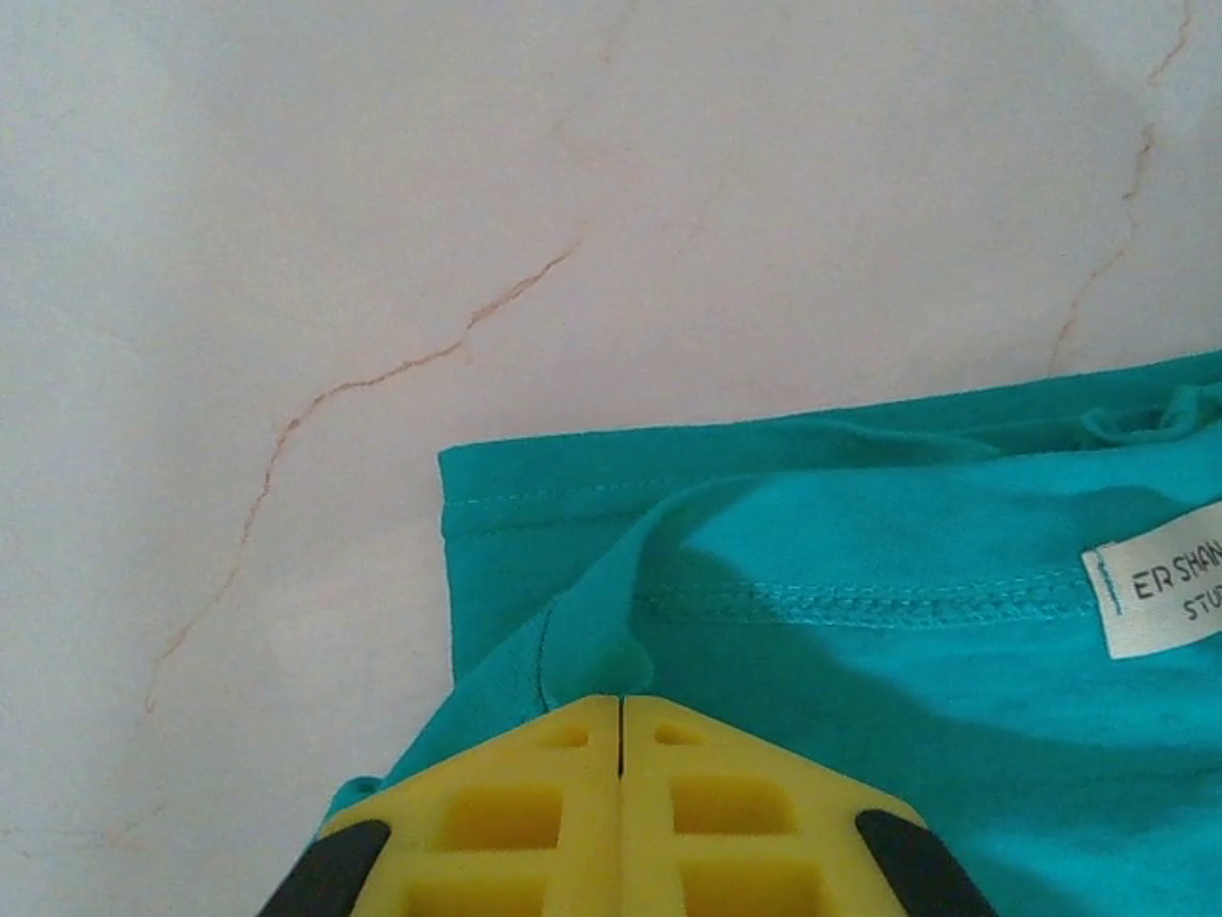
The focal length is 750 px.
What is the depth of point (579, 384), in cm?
15.4
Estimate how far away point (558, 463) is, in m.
0.138
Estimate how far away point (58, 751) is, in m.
0.148
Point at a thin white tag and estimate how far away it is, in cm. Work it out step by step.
Location: (1156, 581)
Edge pixels: (1152, 532), (1184, 644)
Size in pixels = √((1184 - 1152)² + (644 - 532)²) = 116 px
Real size ≈ 1.6 cm
Depth = focal length × real size / size in pixels = 750 × 1.6 / 116 = 10.3 cm
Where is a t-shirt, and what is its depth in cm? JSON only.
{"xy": [854, 583], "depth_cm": 11.0}
